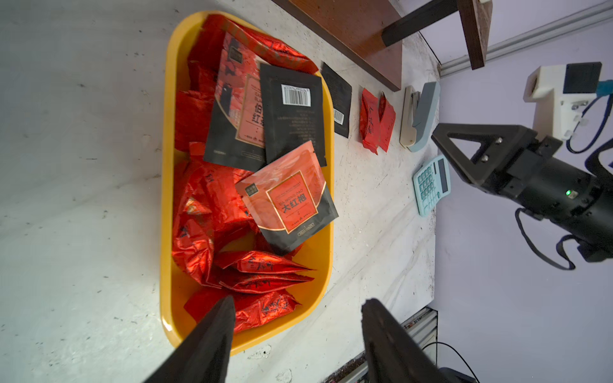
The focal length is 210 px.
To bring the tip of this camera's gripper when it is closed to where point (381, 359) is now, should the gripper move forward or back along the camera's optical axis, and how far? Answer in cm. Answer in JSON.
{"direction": "back", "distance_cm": 1.7}

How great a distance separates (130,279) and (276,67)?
206 mm

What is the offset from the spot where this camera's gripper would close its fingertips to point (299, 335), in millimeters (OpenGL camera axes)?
(-3, -138, -200)

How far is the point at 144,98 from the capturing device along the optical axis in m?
0.182

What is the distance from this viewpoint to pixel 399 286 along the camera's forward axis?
1.649 ft

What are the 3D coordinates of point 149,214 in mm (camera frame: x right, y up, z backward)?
(-130, -20, -184)

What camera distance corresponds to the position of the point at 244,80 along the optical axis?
0.563ft

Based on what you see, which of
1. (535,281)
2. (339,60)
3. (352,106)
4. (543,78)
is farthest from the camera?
(535,281)

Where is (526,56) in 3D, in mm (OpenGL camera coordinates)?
(607, 334, -579)

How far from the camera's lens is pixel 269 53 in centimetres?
18.2

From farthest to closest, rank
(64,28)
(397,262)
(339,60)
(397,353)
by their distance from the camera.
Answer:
(397,262), (339,60), (64,28), (397,353)

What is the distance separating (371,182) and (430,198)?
0.276 meters

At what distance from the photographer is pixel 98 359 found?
0.162 m

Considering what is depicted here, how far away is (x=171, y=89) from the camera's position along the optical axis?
5.43 inches

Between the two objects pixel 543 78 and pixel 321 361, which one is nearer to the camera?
pixel 543 78

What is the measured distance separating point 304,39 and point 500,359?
0.852m

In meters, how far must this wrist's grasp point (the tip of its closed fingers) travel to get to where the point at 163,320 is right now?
0.099

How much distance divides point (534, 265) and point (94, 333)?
0.831 metres

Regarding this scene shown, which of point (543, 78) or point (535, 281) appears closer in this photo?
point (543, 78)

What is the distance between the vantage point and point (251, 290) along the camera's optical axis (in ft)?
0.584

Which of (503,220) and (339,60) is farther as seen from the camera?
(503,220)

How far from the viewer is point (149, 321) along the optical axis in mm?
183

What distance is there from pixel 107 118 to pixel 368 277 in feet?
1.400

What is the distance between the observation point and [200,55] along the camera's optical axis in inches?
7.22

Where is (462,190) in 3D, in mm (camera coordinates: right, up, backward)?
(492, -5, -658)

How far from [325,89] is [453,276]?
699mm

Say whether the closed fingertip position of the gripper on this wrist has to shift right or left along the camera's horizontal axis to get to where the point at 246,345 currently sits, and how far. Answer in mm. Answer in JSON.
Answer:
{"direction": "left", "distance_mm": 43}
